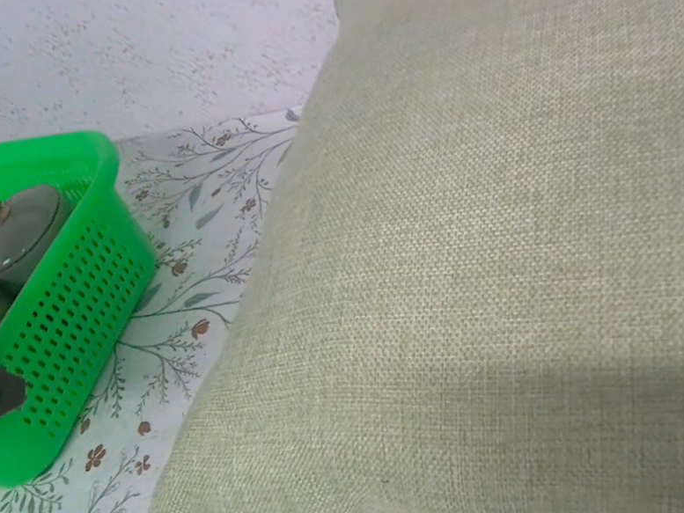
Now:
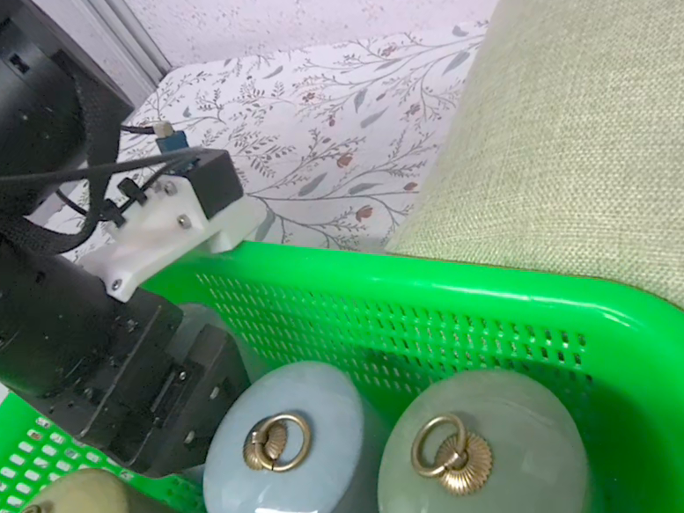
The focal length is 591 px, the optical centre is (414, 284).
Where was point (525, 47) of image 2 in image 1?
[311, 183]
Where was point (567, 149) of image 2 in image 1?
[345, 307]
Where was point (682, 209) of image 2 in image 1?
[456, 373]
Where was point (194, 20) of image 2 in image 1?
[14, 116]
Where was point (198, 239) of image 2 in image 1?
moved
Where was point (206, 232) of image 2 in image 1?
moved
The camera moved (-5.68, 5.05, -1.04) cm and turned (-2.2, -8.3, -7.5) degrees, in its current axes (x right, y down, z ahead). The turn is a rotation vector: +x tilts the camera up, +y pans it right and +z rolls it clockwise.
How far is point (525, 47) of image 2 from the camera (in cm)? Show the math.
In image 1: (311, 183)
Lens distortion: small, but non-square pixels can throw off triangulation
Depth ≈ 29.4 cm
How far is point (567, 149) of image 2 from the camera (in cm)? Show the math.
In image 1: (345, 307)
Lens distortion: small, but non-square pixels can throw off triangulation
Depth ≈ 24.5 cm
